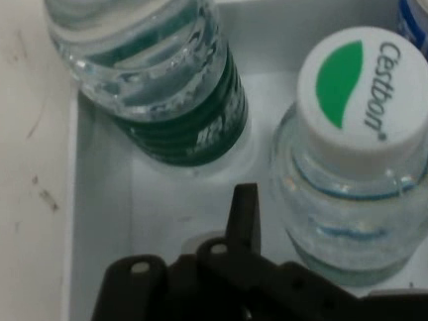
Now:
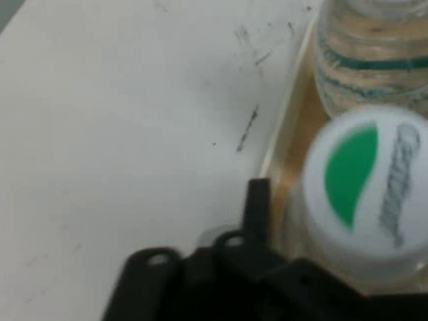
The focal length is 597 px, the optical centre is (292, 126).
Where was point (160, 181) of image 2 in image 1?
out of view
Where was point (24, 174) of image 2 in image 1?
out of view
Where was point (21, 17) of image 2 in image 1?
out of view
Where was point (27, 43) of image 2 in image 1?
out of view
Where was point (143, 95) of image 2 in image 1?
out of view
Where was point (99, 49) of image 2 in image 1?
out of view
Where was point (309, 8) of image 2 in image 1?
out of view
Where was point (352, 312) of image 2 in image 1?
on the gripper
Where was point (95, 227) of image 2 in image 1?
out of view
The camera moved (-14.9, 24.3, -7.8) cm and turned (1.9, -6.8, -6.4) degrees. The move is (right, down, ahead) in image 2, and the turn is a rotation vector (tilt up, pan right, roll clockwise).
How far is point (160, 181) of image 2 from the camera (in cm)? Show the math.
Match in image 1: out of view, so can't triangulate
Depth ≈ 32.8 cm
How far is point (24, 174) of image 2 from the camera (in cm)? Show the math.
Match in image 1: out of view, so can't triangulate
Depth ≈ 34.0 cm
